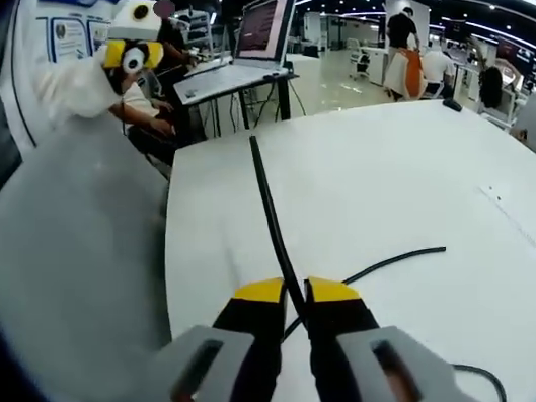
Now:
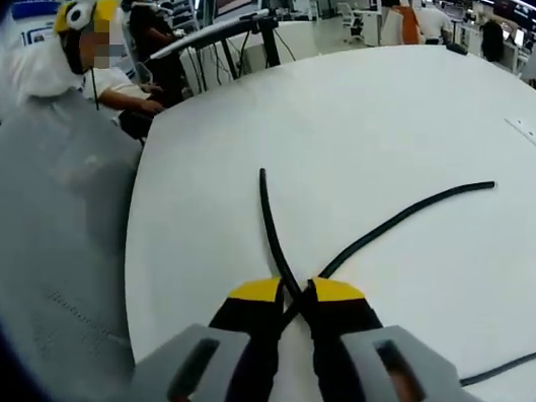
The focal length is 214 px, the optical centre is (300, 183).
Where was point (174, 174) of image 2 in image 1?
[205, 218]
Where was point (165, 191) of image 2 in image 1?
[198, 232]
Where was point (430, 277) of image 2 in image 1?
[382, 310]
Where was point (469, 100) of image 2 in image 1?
[448, 170]
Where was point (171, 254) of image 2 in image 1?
[210, 282]
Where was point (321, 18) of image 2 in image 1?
[330, 49]
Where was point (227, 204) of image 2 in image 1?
[252, 250]
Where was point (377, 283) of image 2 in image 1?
hidden
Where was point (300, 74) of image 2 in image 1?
[308, 134]
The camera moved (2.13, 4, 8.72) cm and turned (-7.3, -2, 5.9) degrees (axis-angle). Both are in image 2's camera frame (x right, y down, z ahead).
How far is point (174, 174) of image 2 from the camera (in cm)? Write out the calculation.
In image 1: (205, 218)
Lens distortion: too large to triangulate
Depth ≈ 23.0 cm
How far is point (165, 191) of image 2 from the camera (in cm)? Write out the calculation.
In image 1: (198, 232)
Lens distortion: too large to triangulate
Depth ≈ 21.1 cm
